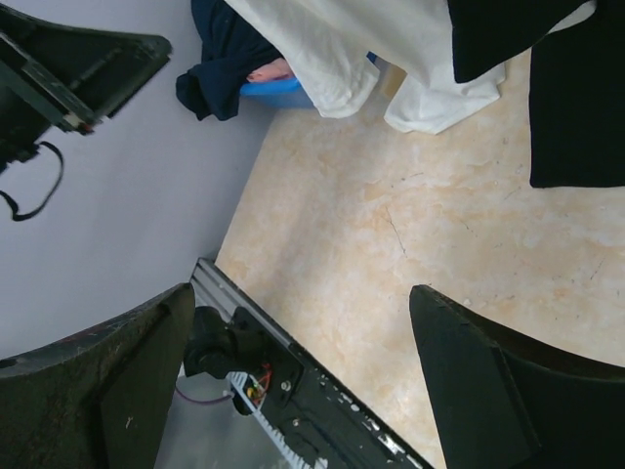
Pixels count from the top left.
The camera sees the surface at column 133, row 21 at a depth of 635 mm.
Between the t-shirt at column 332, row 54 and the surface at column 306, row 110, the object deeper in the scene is the surface at column 306, row 110.
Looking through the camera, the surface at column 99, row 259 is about 720 mm away.
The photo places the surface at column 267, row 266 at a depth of 663 mm.
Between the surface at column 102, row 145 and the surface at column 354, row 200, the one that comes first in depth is the surface at column 354, row 200.
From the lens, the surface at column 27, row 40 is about 247 mm away.
